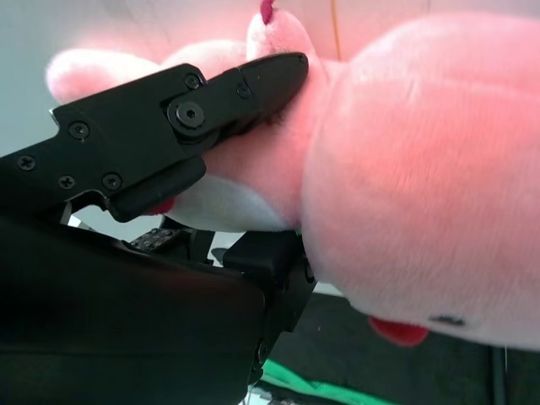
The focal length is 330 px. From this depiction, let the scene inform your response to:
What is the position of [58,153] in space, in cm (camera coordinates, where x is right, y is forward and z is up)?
(-4.2, 6.4, 1.0)

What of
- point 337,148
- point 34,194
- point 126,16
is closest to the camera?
point 34,194

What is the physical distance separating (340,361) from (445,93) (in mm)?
733

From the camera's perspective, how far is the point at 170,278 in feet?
0.22

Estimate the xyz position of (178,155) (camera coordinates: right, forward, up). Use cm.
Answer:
(-2.2, 7.8, 1.2)

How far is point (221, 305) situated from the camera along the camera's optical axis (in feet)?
0.24

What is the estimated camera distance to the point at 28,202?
2.41 inches

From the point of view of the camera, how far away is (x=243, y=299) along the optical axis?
0.08 meters

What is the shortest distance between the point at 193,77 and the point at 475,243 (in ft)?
0.26

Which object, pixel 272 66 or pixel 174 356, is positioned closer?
pixel 174 356

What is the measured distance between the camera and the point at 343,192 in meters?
0.09

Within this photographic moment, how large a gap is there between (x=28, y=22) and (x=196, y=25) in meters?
0.09

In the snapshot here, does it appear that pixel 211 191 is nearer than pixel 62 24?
Yes

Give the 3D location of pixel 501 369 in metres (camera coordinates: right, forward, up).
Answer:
(0.452, 0.648, -0.324)

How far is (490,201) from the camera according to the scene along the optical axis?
0.07 meters

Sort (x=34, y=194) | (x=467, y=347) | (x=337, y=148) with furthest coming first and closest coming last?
(x=467, y=347)
(x=337, y=148)
(x=34, y=194)

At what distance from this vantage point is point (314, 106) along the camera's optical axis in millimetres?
101

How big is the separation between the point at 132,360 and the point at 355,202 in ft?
0.20

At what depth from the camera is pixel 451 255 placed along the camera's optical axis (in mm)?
79

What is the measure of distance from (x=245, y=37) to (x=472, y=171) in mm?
104

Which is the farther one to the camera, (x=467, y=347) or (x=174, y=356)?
(x=467, y=347)

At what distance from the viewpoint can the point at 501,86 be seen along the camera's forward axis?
0.251ft

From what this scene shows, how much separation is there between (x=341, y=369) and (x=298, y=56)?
734 mm
